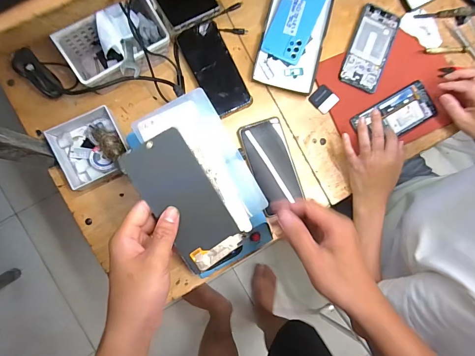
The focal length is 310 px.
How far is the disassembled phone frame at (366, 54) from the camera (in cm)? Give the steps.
Edges: (383, 9), (355, 87)
True span parallel to the image plane ≈ 15.5 cm
Apparent span = √((383 - 355)² + (87 - 9)²) = 83 px
Distance = focal length · true span / apparent span = 310 · 15.5 / 83 = 57.9 cm
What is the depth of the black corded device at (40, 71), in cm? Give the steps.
Edges: (14, 51), (58, 98)
True span parallel to the image plane ≈ 10.5 cm
Apparent span = √((58 - 14)² + (98 - 51)²) = 64 px
Distance = focal length · true span / apparent span = 310 · 10.5 / 64 = 50.9 cm
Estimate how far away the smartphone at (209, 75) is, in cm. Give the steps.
Edges: (192, 27), (233, 112)
True span parallel to the image plane ≈ 16.6 cm
Apparent span = √((233 - 192)² + (112 - 27)²) = 94 px
Distance = focal length · true span / apparent span = 310 · 16.6 / 94 = 54.7 cm
